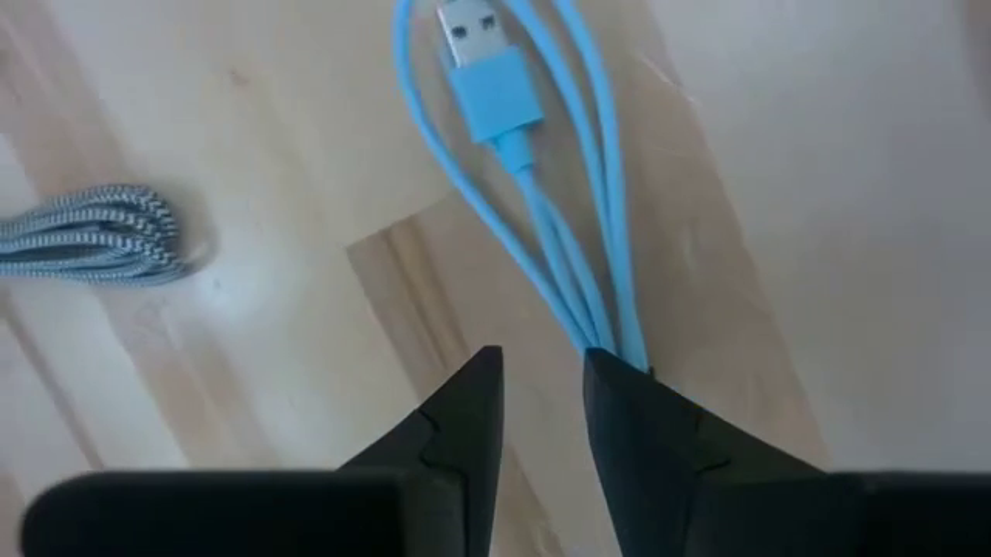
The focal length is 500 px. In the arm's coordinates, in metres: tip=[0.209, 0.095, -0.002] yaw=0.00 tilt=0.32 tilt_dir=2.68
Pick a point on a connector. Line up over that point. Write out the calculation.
Connector: pixel (490, 41)
Where the gripper would land: (554, 347)
Gap right in the picture ≈ -0.014 m
Gap up in the picture ≈ 0.067 m
Picture right, in the arm's axes = (cos(yaw), sin(yaw)) = (cos(0.00), sin(0.00)) = (1.000, 0.000)
Picture up, in the arm's axes = (-sin(yaw), cos(yaw)) = (0.000, 1.000)
Move = gap right * picture right + gap up * picture up = -0.014 * (1.000, 0.000) + 0.067 * (0.000, 1.000) = (-0.014, 0.067) m
New position = tip + move = (0.209, 0.095) + (-0.014, 0.067) = (0.195, 0.162) m
Length of the move = sqrt((-0.014)^2 + 0.067^2) = 0.068 m
Lined up before the move (within 0.02 m)? 0.068 >= 0.02, so no
